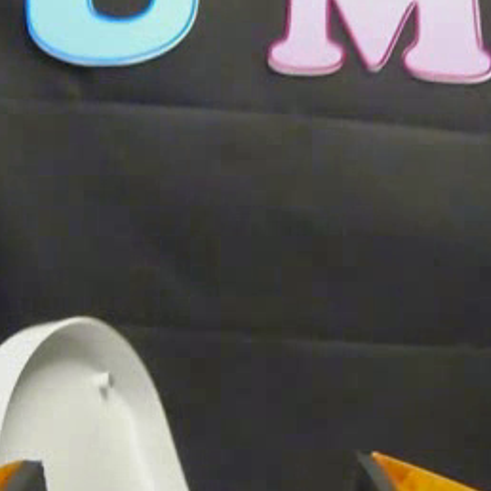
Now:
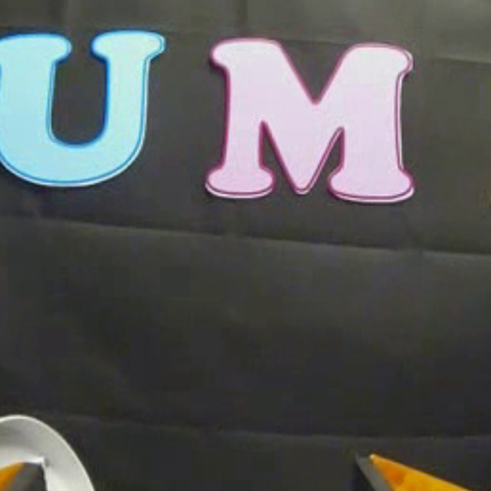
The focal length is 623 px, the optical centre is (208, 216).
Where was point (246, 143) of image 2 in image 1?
[311, 15]
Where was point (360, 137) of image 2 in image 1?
[436, 12]
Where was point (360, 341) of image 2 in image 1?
[439, 238]
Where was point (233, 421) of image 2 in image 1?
[299, 327]
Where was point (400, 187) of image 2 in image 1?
[480, 66]
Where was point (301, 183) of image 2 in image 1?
[373, 59]
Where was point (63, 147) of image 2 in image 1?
[106, 22]
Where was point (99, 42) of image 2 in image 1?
out of view
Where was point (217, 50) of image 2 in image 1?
out of view
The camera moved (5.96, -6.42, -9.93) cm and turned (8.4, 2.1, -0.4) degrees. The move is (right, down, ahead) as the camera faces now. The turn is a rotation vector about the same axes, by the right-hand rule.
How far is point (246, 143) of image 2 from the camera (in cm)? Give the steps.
In image 1: (311, 15)
Lens distortion: too large to triangulate
Depth ≈ 101.1 cm
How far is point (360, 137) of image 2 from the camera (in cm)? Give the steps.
In image 1: (436, 12)
Lens distortion: too large to triangulate
Depth ≈ 100.2 cm
